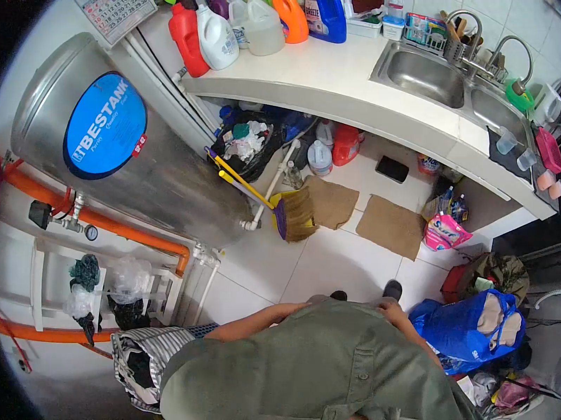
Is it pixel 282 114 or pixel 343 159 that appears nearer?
pixel 282 114

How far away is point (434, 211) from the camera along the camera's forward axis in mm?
1050

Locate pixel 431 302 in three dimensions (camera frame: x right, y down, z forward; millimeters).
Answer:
(834, 525, 910)

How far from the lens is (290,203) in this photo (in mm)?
1338

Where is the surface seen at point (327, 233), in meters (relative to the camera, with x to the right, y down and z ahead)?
(0.277, 0.143, 1.259)

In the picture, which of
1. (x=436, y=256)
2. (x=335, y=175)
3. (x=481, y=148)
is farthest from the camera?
(x=335, y=175)

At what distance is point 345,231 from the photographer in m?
1.234

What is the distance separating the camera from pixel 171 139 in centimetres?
72.0

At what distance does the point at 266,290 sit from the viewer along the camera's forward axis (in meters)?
1.255

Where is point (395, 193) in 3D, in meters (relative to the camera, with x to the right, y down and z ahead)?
(0.721, -0.110, 1.229)

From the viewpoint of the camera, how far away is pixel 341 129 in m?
1.189

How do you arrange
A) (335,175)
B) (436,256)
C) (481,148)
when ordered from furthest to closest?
1. (335,175)
2. (436,256)
3. (481,148)

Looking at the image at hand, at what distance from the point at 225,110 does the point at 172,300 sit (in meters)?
1.183

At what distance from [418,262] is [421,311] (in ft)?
1.006

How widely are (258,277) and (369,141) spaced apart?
115.1 centimetres

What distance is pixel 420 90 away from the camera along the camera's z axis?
0.695 m

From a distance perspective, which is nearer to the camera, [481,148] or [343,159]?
[481,148]

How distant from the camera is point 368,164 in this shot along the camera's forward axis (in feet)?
4.415

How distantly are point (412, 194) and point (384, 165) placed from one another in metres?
0.274

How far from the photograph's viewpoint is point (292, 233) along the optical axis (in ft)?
4.237

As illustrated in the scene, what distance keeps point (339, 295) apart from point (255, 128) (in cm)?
105.2

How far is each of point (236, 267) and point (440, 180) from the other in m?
1.485
